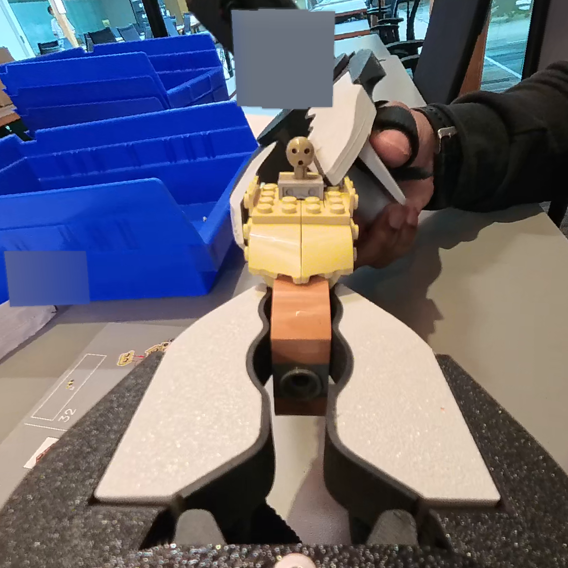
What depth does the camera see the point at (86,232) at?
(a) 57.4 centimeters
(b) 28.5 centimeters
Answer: (b)
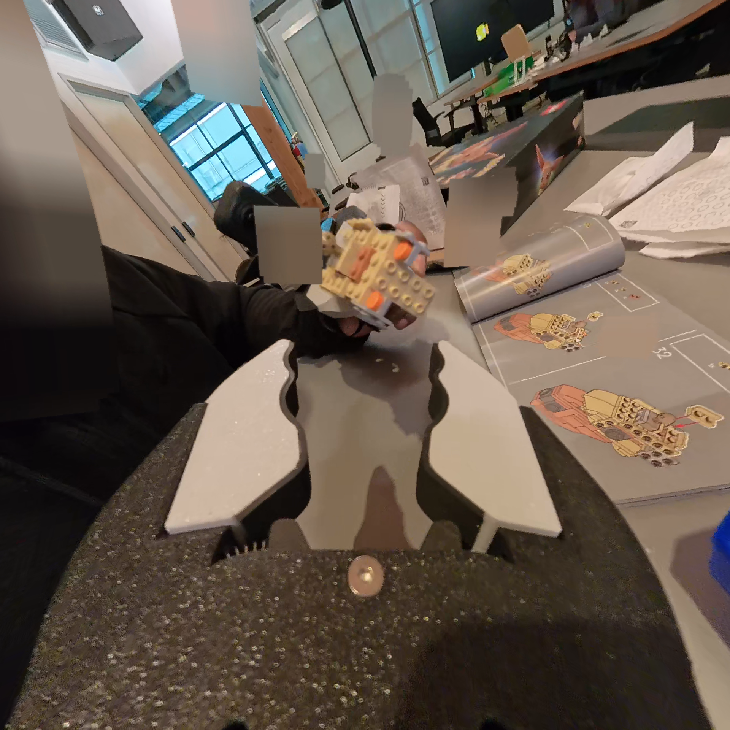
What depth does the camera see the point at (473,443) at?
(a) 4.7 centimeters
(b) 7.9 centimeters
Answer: (b)
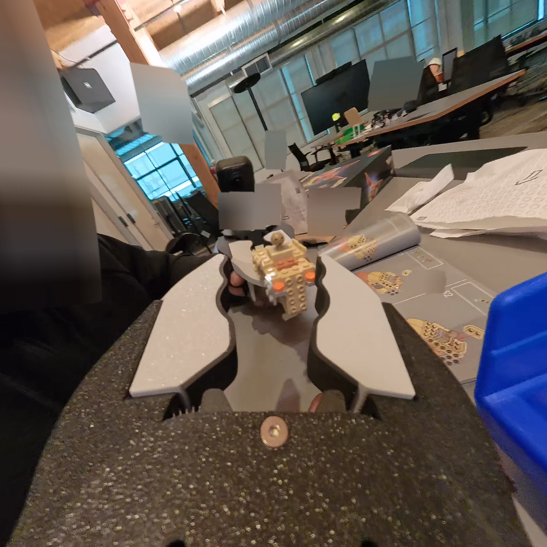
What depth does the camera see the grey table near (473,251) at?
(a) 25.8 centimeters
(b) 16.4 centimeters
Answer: (a)
